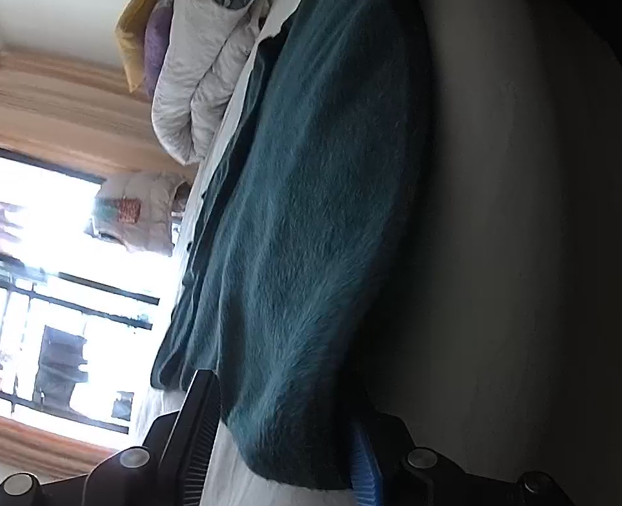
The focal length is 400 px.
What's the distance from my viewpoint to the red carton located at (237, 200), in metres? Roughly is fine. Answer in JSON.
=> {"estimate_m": null}
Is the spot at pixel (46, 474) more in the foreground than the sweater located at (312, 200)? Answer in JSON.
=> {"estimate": false}
